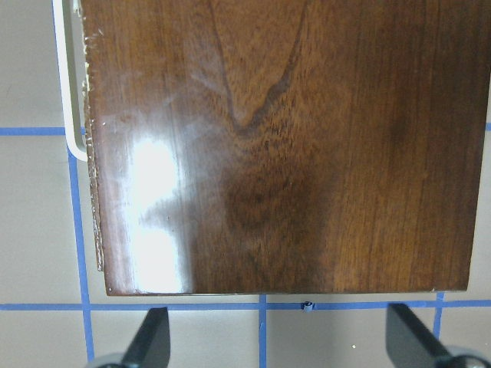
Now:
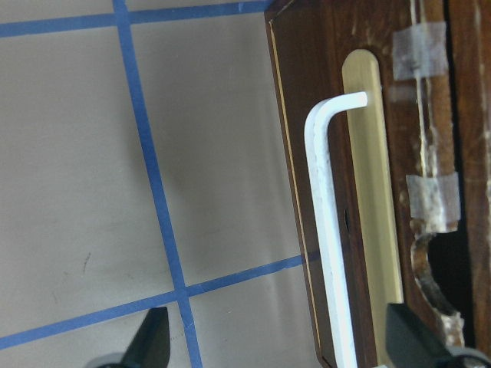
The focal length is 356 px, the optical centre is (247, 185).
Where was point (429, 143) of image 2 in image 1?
out of view
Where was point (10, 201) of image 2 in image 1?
out of view
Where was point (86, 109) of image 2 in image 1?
out of view
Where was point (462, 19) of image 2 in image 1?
out of view
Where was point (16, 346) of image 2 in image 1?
out of view
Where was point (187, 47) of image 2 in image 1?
out of view
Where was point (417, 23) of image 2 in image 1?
out of view
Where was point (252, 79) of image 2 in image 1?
out of view
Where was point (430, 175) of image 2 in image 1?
out of view
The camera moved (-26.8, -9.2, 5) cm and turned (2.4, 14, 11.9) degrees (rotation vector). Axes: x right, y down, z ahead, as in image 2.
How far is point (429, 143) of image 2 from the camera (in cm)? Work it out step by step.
Same point in image 1: out of view, so can't triangulate
Estimated depth ~ 14.7 cm
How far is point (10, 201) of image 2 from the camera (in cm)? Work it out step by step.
Same point in image 1: out of view, so can't triangulate
Estimated depth ~ 28.0 cm
